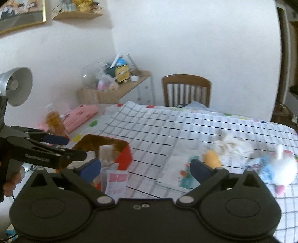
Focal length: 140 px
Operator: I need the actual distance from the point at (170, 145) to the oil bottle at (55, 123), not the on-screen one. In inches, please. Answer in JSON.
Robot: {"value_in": 18.2}
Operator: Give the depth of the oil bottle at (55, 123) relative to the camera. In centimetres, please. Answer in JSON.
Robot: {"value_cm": 48.2}
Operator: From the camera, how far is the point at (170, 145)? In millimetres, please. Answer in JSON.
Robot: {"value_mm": 455}
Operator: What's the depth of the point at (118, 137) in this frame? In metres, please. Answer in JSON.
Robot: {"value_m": 0.533}
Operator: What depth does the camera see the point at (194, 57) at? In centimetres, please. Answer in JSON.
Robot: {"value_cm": 104.0}
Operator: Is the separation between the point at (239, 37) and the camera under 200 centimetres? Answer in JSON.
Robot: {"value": true}
